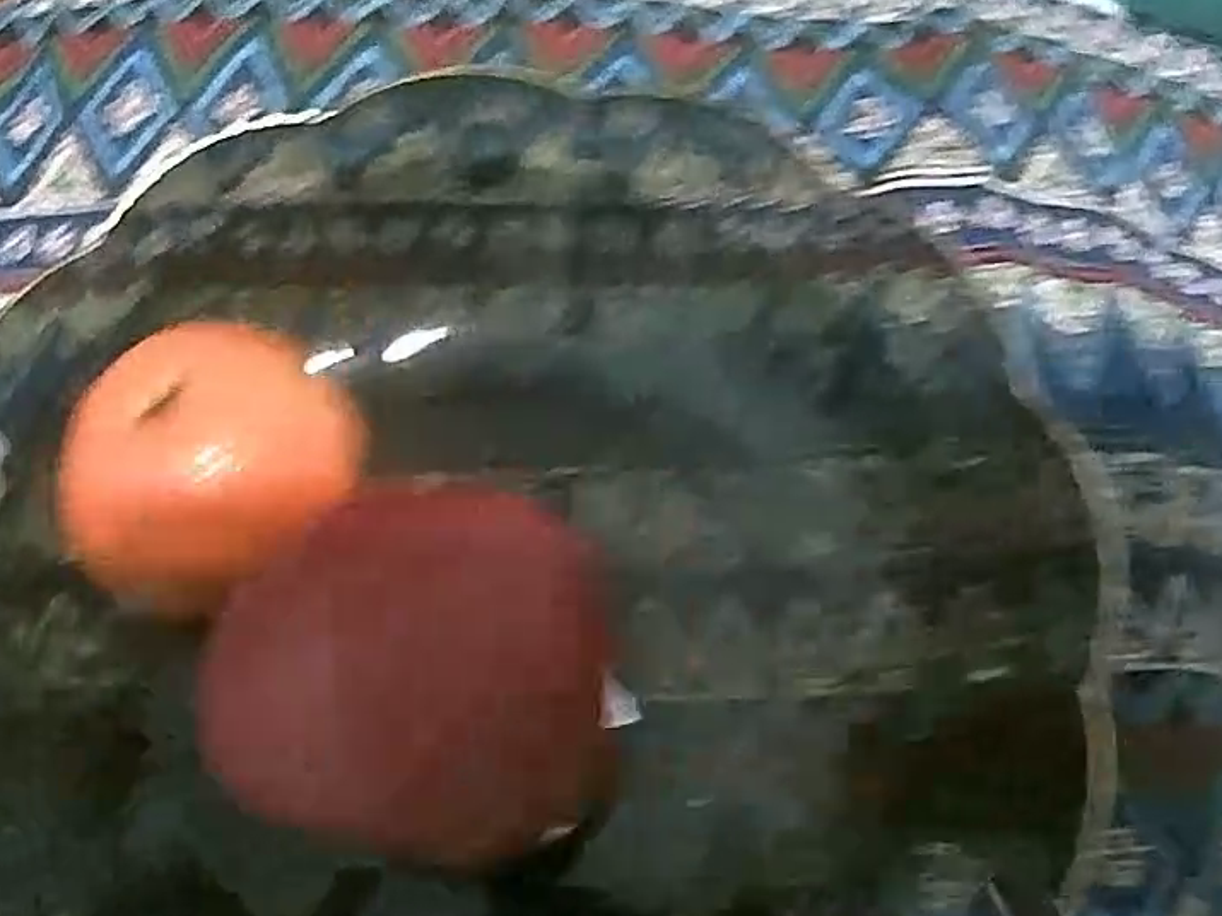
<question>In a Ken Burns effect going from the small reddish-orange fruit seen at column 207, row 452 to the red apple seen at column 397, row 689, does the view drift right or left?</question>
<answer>Right.</answer>
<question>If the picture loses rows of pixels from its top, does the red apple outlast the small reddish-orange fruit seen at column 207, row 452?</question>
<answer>Yes.</answer>
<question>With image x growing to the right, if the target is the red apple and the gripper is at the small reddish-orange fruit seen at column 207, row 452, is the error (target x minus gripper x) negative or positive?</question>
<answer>Positive.</answer>
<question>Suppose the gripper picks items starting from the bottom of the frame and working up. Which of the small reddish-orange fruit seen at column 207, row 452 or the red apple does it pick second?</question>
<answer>The small reddish-orange fruit.</answer>
